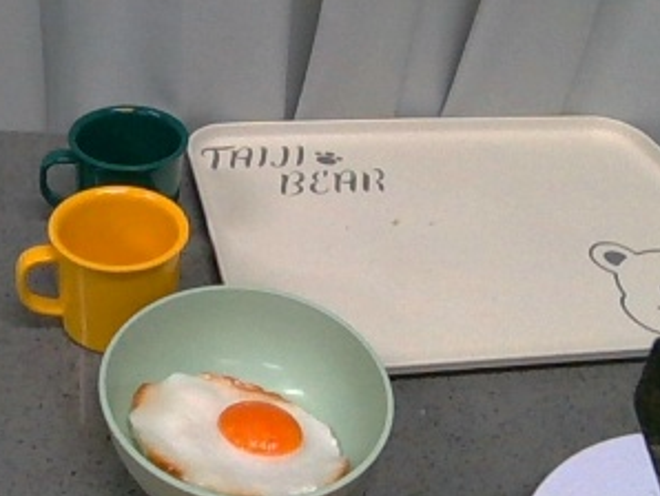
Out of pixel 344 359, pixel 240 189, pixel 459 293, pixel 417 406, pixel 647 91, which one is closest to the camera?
pixel 344 359

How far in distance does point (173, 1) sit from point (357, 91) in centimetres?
16.0

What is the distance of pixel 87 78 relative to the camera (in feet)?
2.140

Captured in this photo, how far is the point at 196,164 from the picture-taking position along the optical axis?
2.114 feet

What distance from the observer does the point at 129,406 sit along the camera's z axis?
0.421 m

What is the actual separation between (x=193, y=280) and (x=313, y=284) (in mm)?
75

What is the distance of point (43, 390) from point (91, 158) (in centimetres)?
14.1

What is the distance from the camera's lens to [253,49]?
2.128 ft

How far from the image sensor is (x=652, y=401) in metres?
0.104

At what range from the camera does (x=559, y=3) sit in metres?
0.681

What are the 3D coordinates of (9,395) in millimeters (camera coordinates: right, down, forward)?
(-167, 78, 447)

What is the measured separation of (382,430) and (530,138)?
40.5 cm

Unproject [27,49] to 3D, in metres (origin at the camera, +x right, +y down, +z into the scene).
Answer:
(-0.223, -0.147, 0.623)

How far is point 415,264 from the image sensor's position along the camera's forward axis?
596 mm

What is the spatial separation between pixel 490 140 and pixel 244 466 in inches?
16.17

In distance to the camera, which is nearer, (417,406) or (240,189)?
(417,406)

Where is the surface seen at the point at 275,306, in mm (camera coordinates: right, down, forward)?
(-29, 30, 461)

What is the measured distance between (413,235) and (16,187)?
0.920ft

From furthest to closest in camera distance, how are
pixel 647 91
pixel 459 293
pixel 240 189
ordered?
1. pixel 647 91
2. pixel 240 189
3. pixel 459 293

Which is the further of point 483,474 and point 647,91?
point 647,91

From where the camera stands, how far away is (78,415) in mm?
445

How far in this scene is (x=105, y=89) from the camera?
65.9cm

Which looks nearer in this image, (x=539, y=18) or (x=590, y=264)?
(x=590, y=264)
